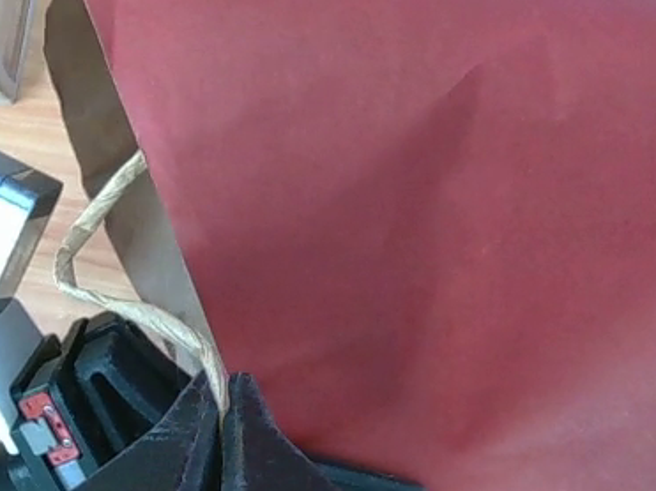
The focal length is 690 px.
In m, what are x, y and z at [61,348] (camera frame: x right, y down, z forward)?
(-0.082, 0.032, 0.203)

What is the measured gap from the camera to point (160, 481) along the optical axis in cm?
8.2

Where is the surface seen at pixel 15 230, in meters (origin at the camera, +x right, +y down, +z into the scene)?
(-0.080, -0.004, 0.169)

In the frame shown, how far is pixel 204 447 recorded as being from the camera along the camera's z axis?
9.5 centimetres

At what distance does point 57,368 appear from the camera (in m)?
0.182

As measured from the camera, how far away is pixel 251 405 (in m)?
0.117

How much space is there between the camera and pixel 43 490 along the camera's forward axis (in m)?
0.178

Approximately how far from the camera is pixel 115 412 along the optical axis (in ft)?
0.615

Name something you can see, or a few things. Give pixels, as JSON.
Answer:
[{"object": "red bag", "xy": [490, 200]}]

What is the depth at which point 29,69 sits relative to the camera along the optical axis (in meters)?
0.411

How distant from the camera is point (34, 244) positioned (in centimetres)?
18.5
